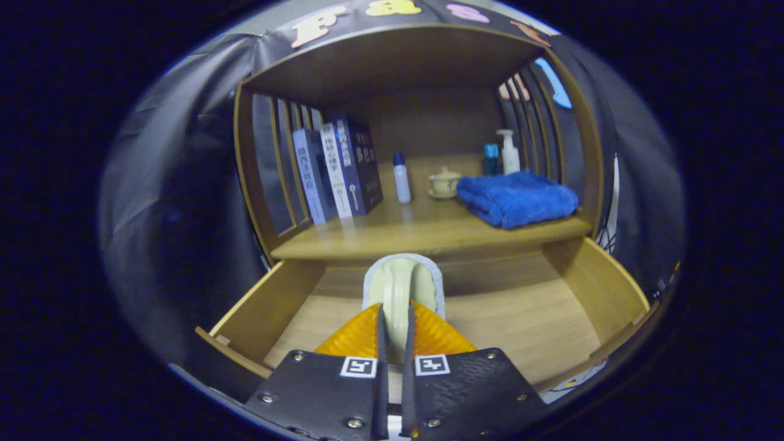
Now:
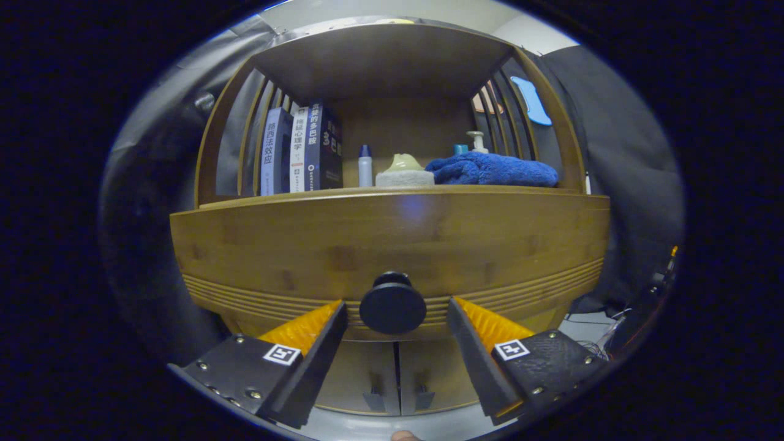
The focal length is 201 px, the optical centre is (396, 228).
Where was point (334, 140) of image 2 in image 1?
[365, 149]
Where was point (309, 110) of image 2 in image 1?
[334, 128]
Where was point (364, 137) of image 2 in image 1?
[393, 137]
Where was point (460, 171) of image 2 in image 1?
[488, 212]
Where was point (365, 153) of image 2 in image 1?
[398, 161]
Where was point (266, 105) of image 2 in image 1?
[287, 125]
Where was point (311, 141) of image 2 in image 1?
[346, 162]
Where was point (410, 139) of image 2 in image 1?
[439, 135]
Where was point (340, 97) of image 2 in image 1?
[360, 95]
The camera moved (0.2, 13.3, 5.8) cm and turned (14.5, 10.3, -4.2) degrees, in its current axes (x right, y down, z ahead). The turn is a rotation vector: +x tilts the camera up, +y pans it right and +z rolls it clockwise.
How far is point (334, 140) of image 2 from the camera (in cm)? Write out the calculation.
Match in image 1: (365, 149)
Lens distortion: too large to triangulate
Depth: about 43.4 cm
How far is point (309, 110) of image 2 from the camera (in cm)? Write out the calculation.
Match in image 1: (334, 128)
Lens distortion: too large to triangulate
Depth: about 33.6 cm
